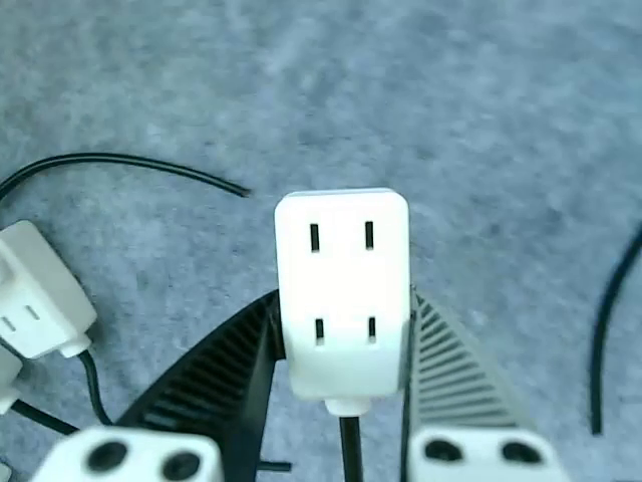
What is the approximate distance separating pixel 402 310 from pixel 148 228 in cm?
10.8

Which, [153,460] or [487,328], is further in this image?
[487,328]

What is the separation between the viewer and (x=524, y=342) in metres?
0.188

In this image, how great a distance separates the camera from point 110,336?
0.644 ft

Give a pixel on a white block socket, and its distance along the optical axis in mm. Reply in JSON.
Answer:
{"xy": [341, 291], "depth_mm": 111}

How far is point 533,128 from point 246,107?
0.313 feet

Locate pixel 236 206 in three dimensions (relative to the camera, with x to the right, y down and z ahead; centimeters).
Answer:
(-3.1, -1.3, 16.7)

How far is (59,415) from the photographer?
21.8 cm

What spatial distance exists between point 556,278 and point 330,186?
0.094 m

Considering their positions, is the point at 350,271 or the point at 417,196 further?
the point at 417,196

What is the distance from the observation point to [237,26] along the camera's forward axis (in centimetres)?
14.2

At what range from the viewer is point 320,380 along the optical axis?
11.8cm

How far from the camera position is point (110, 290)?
18.6cm

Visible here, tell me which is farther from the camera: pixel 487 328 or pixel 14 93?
pixel 487 328

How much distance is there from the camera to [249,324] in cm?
11.2

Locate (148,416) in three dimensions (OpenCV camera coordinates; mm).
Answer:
(-32, 32, 84)

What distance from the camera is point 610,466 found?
21.6 centimetres

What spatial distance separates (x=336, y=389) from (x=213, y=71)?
0.346 ft
